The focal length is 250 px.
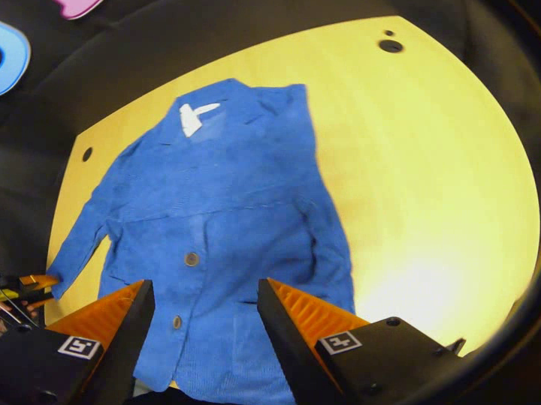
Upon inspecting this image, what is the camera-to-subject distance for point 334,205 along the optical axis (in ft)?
0.982

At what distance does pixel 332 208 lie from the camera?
292 millimetres

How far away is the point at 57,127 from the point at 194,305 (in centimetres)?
79.2

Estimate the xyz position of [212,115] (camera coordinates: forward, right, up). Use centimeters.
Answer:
(42.4, -10.4, 18.9)

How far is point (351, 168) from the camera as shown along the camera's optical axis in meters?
0.313

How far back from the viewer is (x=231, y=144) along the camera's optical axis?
380mm

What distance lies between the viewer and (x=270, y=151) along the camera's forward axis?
13.65 inches

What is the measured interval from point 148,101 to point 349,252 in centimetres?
61.8

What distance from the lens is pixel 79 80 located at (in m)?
0.387

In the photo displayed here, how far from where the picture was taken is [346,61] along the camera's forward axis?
0.370 meters

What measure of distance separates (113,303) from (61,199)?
75.4cm

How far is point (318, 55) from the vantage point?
39.7 centimetres

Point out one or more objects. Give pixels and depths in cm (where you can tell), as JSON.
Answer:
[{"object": "yellow wooden tabletop", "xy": [430, 157]}, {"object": "blue corduroy button-front jacket", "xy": [213, 232], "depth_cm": 34.1}]

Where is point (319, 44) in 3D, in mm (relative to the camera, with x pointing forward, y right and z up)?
(406, 140, 366)

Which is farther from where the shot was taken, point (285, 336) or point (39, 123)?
point (39, 123)

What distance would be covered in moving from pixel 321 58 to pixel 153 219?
47.6 centimetres

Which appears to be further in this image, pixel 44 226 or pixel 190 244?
pixel 44 226

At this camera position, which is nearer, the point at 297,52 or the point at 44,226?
the point at 297,52
